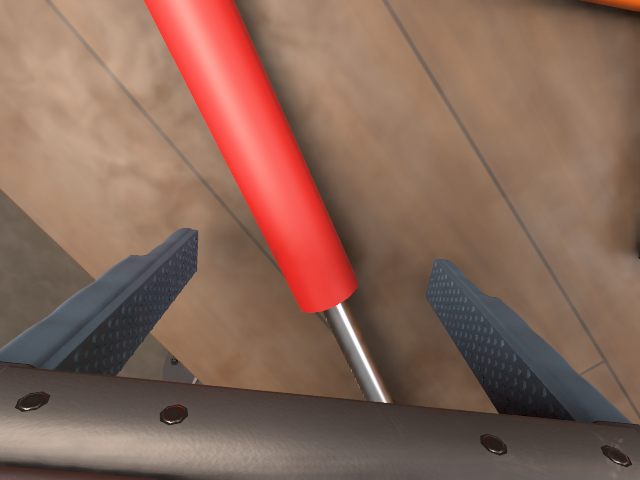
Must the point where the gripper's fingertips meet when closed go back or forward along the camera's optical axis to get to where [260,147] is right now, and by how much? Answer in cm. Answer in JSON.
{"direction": "back", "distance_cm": 3.1}

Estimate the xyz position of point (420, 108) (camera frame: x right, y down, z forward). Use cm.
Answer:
(5.7, -7.5, 21.5)

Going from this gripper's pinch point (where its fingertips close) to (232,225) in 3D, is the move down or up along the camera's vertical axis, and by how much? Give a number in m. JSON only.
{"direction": "up", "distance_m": 0.023}

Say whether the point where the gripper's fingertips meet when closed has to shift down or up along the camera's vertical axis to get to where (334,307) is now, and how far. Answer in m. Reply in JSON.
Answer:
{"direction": "down", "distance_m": 0.025}

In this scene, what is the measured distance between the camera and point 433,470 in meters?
0.06

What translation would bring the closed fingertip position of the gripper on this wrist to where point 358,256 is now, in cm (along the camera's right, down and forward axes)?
(2.7, -0.3, 3.4)

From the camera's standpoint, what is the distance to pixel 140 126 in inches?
8.44

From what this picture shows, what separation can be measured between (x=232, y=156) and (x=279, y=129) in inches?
1.03

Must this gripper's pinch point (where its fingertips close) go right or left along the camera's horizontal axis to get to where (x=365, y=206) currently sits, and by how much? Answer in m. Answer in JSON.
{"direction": "right", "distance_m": 0.030}

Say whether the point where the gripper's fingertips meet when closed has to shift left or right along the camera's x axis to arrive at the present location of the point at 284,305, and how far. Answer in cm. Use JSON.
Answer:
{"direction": "left", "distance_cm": 2.1}

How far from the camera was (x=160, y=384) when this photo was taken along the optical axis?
0.07m

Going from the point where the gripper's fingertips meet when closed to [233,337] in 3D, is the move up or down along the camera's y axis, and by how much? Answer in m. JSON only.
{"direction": "down", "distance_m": 0.053}

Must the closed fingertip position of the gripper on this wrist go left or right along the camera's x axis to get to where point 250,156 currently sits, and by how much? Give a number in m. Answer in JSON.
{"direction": "left", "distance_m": 0.031}

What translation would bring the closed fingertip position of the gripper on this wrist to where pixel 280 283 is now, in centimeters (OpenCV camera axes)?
(-2.4, 1.5, 3.8)

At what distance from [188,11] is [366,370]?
20.8 cm

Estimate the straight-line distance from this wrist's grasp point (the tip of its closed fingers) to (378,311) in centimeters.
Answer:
7.1

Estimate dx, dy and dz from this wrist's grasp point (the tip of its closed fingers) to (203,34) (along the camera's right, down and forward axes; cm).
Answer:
(-4.8, -10.2, -4.6)

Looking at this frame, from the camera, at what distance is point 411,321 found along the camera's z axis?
0.842ft

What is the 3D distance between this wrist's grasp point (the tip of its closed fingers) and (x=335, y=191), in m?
0.05
